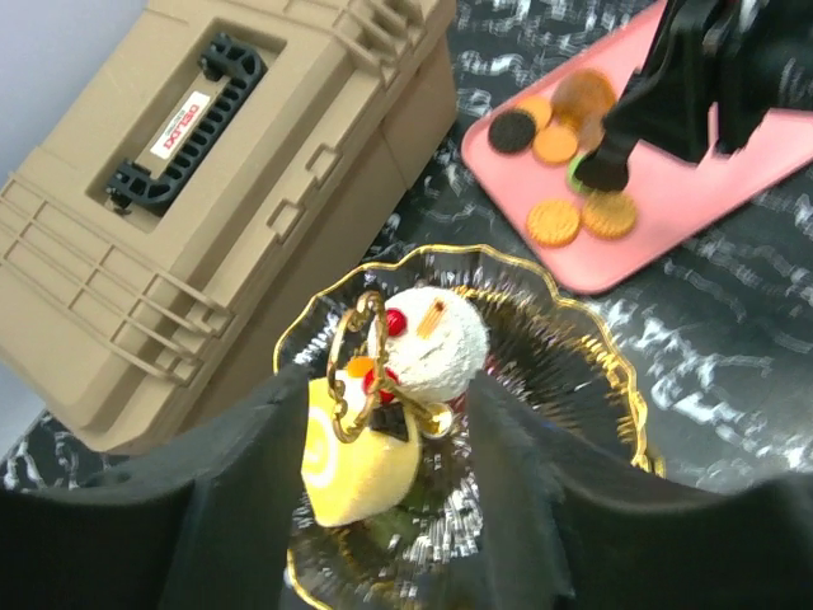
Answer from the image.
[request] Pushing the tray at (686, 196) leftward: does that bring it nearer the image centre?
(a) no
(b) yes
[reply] (b)
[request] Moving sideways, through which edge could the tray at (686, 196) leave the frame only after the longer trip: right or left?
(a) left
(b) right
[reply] (a)
